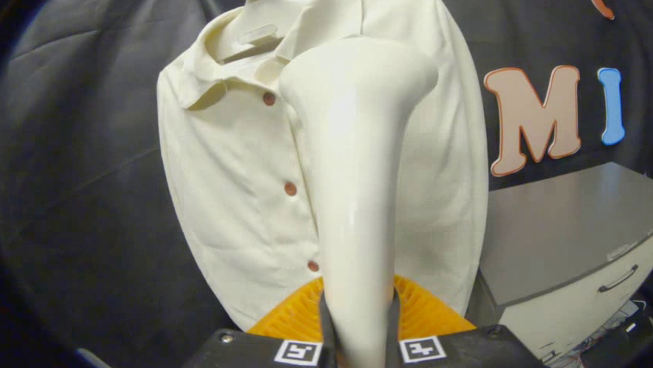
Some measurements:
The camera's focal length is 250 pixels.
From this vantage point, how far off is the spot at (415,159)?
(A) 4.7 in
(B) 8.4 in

(B)

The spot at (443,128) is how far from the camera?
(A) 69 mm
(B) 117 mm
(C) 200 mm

(C)

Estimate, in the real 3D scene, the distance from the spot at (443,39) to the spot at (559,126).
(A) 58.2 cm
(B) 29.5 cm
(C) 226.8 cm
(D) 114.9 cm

(A)

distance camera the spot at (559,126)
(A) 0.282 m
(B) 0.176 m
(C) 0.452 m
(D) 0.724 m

(C)

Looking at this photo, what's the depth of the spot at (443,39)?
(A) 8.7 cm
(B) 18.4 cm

(B)

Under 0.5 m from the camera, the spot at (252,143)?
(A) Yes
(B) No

(A)

